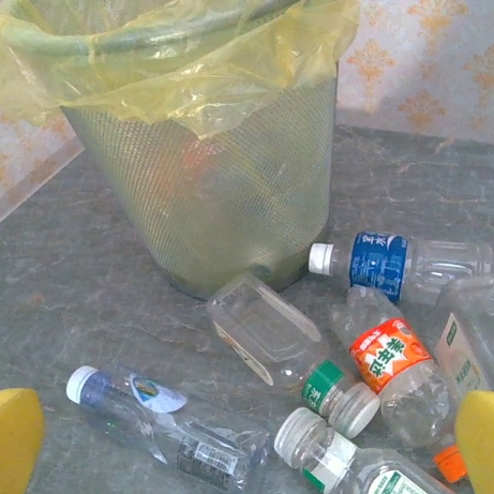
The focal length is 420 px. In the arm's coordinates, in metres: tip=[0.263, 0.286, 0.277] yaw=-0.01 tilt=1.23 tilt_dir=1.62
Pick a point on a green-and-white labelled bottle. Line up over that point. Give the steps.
Green-and-white labelled bottle: pixel (362, 477)
Where the gripper would land: below the image
Gap right in the image ~ 0.035 m
Gap up in the image ~ 0.040 m
Image right, in the arm's axes = (cos(yaw), sin(yaw)) = (cos(-0.01), sin(-0.01)) = (1.000, -0.010)
Image up, in the arm's axes = (-sin(yaw), cos(yaw)) = (0.010, 1.000)
Move = gap right * image right + gap up * image up = 0.035 * (1.000, -0.010) + 0.040 * (0.010, 1.000) = (0.035, 0.040) m
Goal = tip + move = (0.263, 0.286) + (0.035, 0.040) = (0.298, 0.326) m
Distance to move = sqrt(0.035**2 + 0.040**2) = 0.053 m
Lined up to begin with (within 0.02 m)? 0.053 >= 0.02, so no
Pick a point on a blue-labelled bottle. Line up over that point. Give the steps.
Blue-labelled bottle: pixel (400, 264)
Where the gripper would land: below the image
Gap right in the image ~ 0.099 m
Gap up in the image ~ 0.209 m
Image right, in the arm's axes = (cos(yaw), sin(yaw)) = (cos(-0.01), sin(-0.01)) = (1.000, -0.010)
Image up, in the arm's axes = (-sin(yaw), cos(yaw)) = (0.010, 1.000)
Move = gap right * image right + gap up * image up = 0.099 * (1.000, -0.010) + 0.209 * (0.010, 1.000) = (0.101, 0.208) m
Goal = tip + move = (0.263, 0.286) + (0.101, 0.208) = (0.364, 0.494) m
Distance to move = sqrt(0.101**2 + 0.208**2) = 0.231 m
Lined up to begin with (within 0.02 m)? 0.231 >= 0.02, so no
